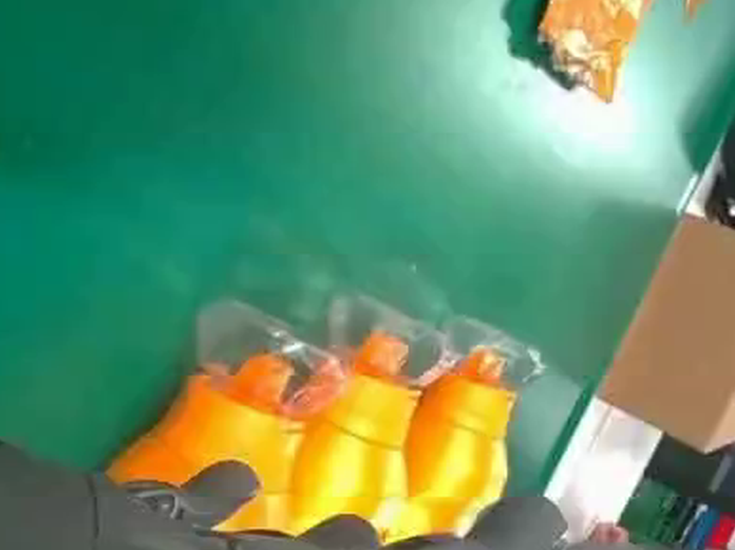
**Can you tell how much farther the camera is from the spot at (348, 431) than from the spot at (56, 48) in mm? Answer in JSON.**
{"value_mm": 119}

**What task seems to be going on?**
Handling objects on a work surface

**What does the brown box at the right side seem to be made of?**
It seems to be made of cardboard.

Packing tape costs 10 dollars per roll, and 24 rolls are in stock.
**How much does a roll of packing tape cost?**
A roll of packing tape costs 10 dollars.

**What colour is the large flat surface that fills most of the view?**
Green

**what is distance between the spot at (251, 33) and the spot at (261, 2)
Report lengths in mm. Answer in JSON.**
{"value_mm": 10}

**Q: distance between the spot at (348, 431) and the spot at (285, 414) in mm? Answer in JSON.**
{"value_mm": 54}

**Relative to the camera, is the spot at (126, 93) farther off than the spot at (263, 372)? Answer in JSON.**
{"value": false}

